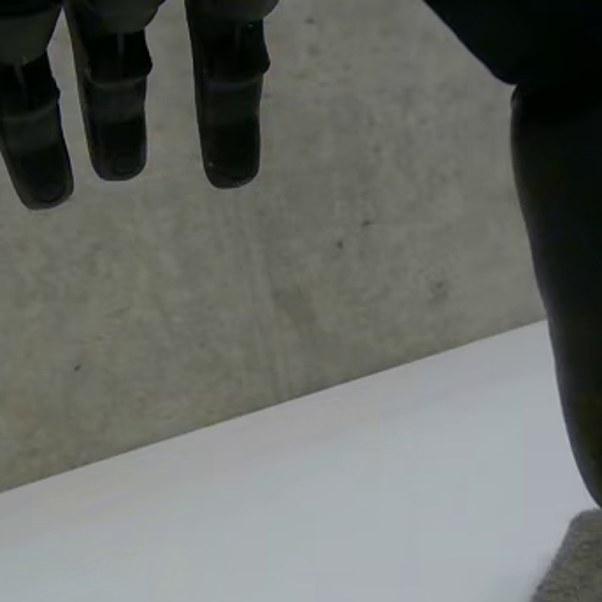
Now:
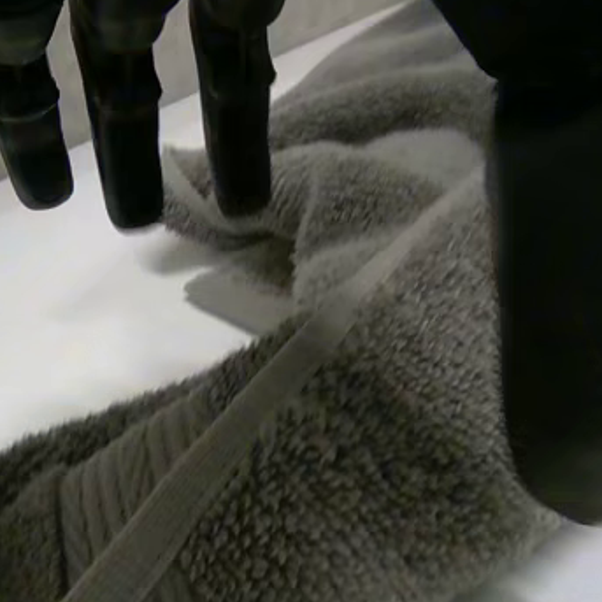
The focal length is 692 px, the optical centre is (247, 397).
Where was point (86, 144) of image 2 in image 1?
[404, 368]
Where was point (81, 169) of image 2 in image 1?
[408, 399]
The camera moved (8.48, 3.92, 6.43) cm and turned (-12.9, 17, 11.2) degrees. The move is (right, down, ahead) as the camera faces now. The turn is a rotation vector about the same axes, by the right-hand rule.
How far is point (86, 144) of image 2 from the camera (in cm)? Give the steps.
Match in image 1: (404, 368)
Lens distortion: small
With the camera's turn undone = (404, 368) rotated by (12.9, -17, -11.2) degrees = (174, 199)
Parallax in x = 174 - 86 = 88 px
Pixels from centre = 174 - 247 = -73 px
Depth = (focal length * move right - pixels from centre * move ahead) / parallax = (692 * 8.48 - (-73) * 6.43) / 88 = (5868.16 - (-469.39)) / 88 = 6337.55 / 88 = 72.0 cm
